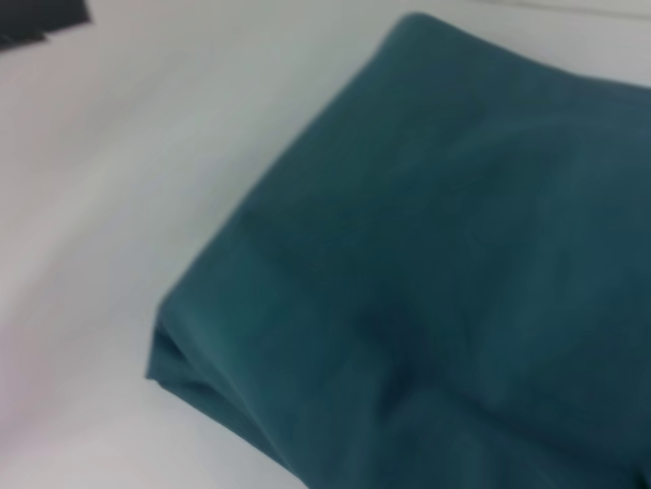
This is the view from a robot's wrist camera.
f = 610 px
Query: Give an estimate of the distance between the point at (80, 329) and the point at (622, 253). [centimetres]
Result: approximately 28.7 centimetres
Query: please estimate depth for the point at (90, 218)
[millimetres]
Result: approximately 408 millimetres
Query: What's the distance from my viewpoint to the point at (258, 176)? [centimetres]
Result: approximately 37.6 centimetres
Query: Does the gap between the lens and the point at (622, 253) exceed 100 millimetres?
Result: yes
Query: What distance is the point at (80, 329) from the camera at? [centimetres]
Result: approximately 35.7 centimetres
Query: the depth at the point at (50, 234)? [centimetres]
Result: approximately 41.4 centimetres
